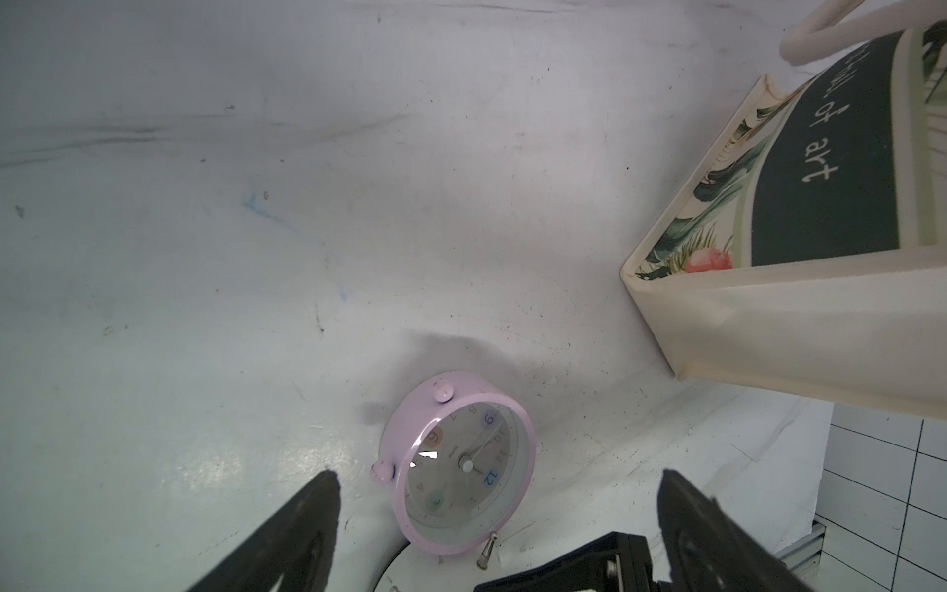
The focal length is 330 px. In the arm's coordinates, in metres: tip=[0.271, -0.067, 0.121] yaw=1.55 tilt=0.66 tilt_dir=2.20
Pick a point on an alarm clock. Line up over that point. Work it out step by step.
Alarm clock: pixel (455, 463)
Going straight down, the gripper lands at: (389, 378)
Offset right in the image ~ 0.030 m
Offset up in the image ~ -0.044 m
Image right, in the arm's axes = (cos(yaw), sin(yaw)) = (cos(1.55), sin(1.55)) = (0.021, 1.000)
Image up, in the arm's axes = (-sin(yaw), cos(yaw)) = (-1.000, 0.021)
Move = offset right * image right + offset up * image up = 0.030 * (0.021, 1.000) + (-0.044) * (-1.000, 0.021) = (0.045, 0.029) m
New position = tip + move = (0.271, -0.067) + (0.045, 0.029) = (0.316, -0.038) m
Distance to move = sqrt(0.045**2 + 0.029**2) = 0.054 m
Lined up to begin with (within 0.02 m)? 0.054 >= 0.02, so no
